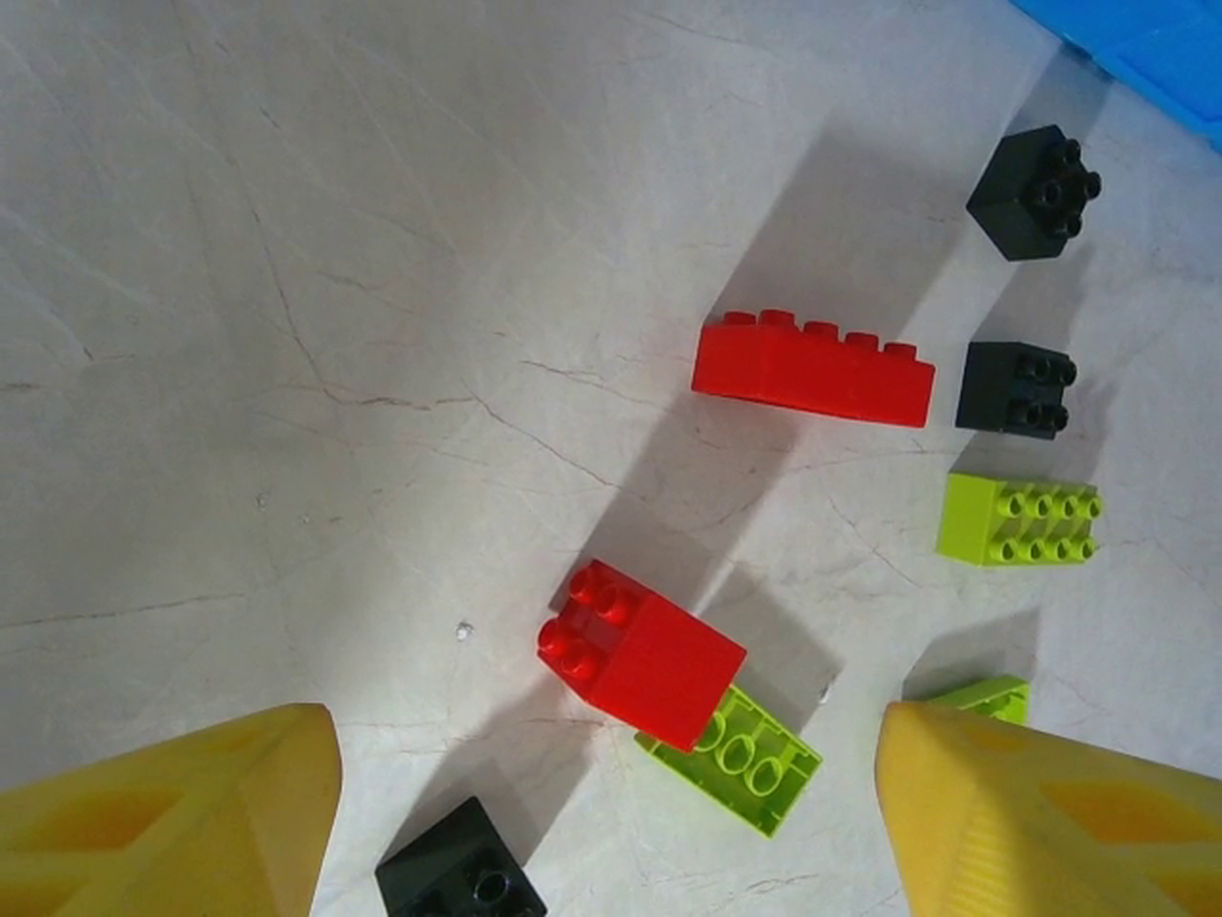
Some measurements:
1. Suppose the image is cut in two down the middle and only the left piece is saved. Is the green brick at (1022, 522) in the saved piece?
No
2. If you cut the photo vertically between the green brick at (1022, 522) and the long red brick at (816, 369), would the long red brick at (816, 369) be on the right-hand piece?
No
